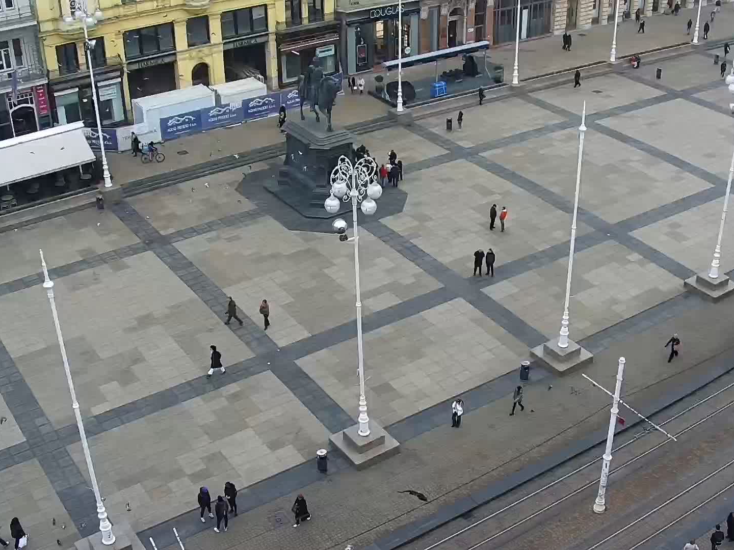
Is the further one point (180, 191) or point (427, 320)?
point (180, 191)

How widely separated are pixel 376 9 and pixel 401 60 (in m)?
5.16

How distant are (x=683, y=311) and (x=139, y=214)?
26.7 m

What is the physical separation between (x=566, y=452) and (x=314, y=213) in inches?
794

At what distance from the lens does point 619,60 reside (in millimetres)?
68516

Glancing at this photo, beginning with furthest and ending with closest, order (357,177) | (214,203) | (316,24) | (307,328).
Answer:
(316,24), (214,203), (307,328), (357,177)

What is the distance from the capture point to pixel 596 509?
3105 cm

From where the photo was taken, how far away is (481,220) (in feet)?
158

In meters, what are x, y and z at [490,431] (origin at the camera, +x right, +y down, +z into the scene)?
(4.42, 5.64, 34.61)

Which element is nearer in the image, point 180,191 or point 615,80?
point 180,191

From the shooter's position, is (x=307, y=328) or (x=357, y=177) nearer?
(x=357, y=177)

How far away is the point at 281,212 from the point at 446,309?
12040 mm

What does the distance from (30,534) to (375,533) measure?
35.4ft

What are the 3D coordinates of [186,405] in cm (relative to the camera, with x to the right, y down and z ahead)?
(-665, 481, 3612)

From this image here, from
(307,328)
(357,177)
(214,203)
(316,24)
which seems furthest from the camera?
(316,24)

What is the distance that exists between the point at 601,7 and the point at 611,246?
120ft

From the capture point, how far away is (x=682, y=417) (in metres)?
35.3

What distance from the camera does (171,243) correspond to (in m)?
46.5

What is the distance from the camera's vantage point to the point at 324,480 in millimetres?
32639

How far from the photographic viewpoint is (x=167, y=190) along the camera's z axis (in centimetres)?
5163

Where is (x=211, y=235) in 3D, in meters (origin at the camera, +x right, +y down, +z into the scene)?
(-7.47, -1.91, 47.07)

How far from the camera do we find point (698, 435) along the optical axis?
113 feet

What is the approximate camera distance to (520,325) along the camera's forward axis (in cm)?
4030
